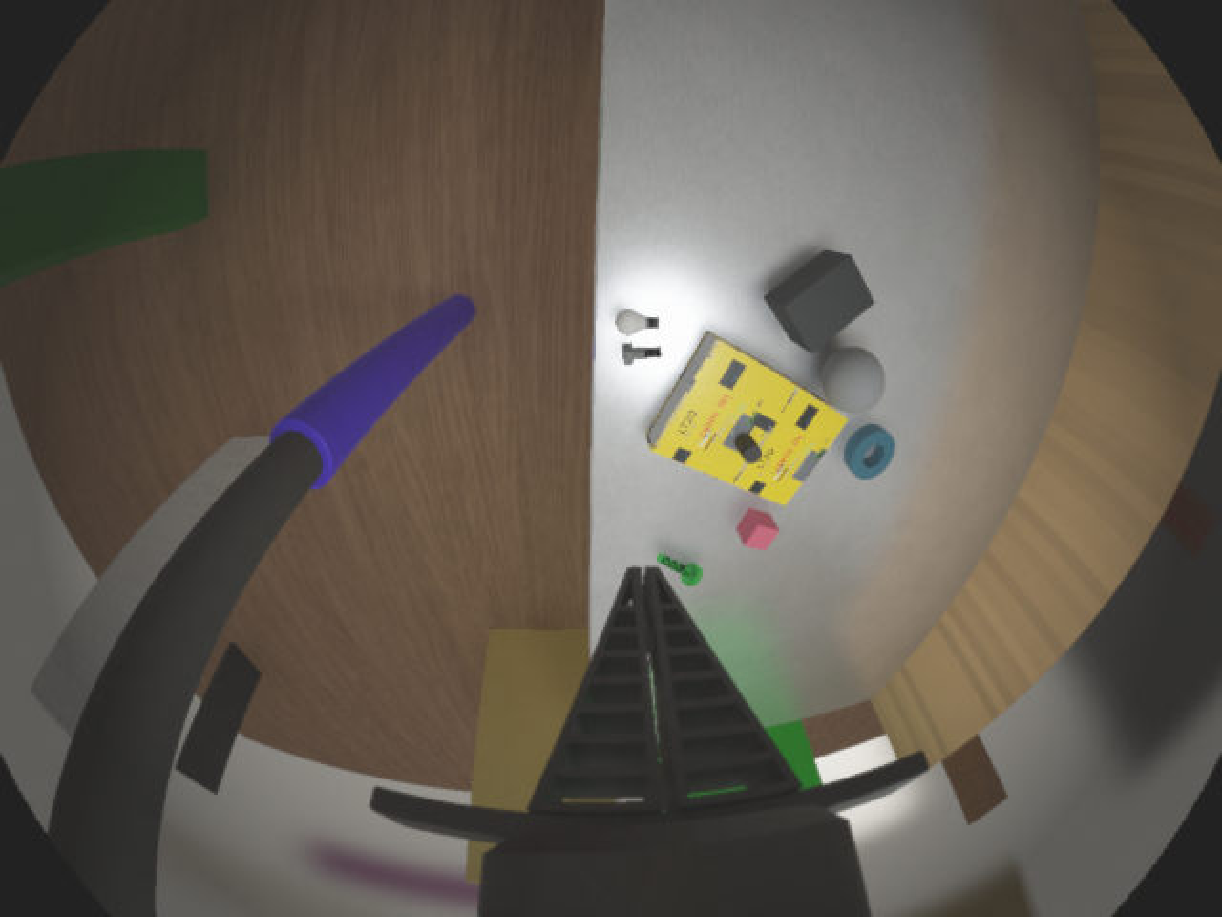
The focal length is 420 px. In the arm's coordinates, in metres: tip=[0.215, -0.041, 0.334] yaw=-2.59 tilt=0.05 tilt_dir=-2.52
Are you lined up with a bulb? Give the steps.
Bulb: pixel (634, 321)
Going straight down, the gripper lands at: (598, 340)
Gap right in the image ≈ 0.028 m
Gap up in the image ≈ 0.021 m
Image right, in the arm's axes = (cos(yaw), sin(yaw)) = (cos(-2.59), sin(-2.59)) = (-0.852, -0.524)
Image up, in the arm's axes = (-sin(yaw), cos(yaw)) = (0.524, -0.852)
Move = gap right × image right + gap up × image up = 0.028 × (-0.852, -0.524) + 0.021 × (0.524, -0.852) = (-0.013, -0.033) m
Target = tip + move = (0.215, -0.041) + (-0.013, -0.033) = (0.202, -0.074) m
Distance to move = √((-0.013)² + (-0.033)²) = 0.035 m
Lined up (within 0.02 m)? 0.035 ≥ 0.02, so no
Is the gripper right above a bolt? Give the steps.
Bolt: pixel (638, 354)
Going straight down, the gripper lands at: (598, 340)
Gap right in the image ≈ 0.033 m
Gap up in the image ≈ -0.009 m
Image right, in the arm's axes = (cos(yaw), sin(yaw)) = (cos(-2.59), sin(-2.59)) = (-0.852, -0.524)
Image up, in the arm's axes = (-sin(yaw), cos(yaw)) = (0.524, -0.852)
Move = gap right × image right + gap up × image up = 0.033 × (-0.852, -0.524) + (-0.009) × (0.524, -0.852) = (-0.033, -0.010) m
Target = tip + move = (0.215, -0.041) + (-0.033, -0.010) = (0.182, -0.051) m
Distance to move = √((-0.033)² + (-0.010)²) = 0.034 m
Lined up (within 0.02 m)? 0.034 ≥ 0.02, so no
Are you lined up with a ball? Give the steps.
Ball: pixel (852, 379)
Going straight down, the gripper lands at: (598, 340)
Gap right in the image ≈ 0.227 m
Gap up in the image ≈ -0.014 m
Image right, in the arm's axes = (cos(yaw), sin(yaw)) = (cos(-2.59), sin(-2.59)) = (-0.852, -0.524)
Image up, in the arm's axes = (-sin(yaw), cos(yaw)) = (0.524, -0.852)
Move = gap right × image right + gap up × image up = 0.227 × (-0.852, -0.524) + (-0.014) × (0.524, -0.852) = (-0.201, -0.107) m
Target = tip + move = (0.215, -0.041) + (-0.201, -0.107) = (0.014, -0.148) m
Distance to move = √((-0.201)² + (-0.107)²) = 0.228 m
Lined up (within 0.02 m)? 0.228 ≥ 0.02, so no
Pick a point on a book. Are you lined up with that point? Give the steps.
Book: pixel (736, 407)
Going straight down, the gripper lands at: (598, 340)
Gap right in the image ≈ 0.124 m
Gap up in the image ≈ -0.055 m
Image right, in the arm's axes = (cos(yaw), sin(yaw)) = (cos(-2.59), sin(-2.59)) = (-0.852, -0.524)
Image up, in the arm's axes = (-sin(yaw), cos(yaw)) = (0.524, -0.852)
Move = gap right × image right + gap up × image up = 0.124 × (-0.852, -0.524) + (-0.055) × (0.524, -0.852) = (-0.134, -0.018) m
Target = tip + move = (0.215, -0.041) + (-0.134, -0.018) = (0.081, -0.059) m
Distance to move = √((-0.134)² + (-0.018)²) = 0.135 m
Lined up (within 0.02 m)? 0.135 ≥ 0.02, so no
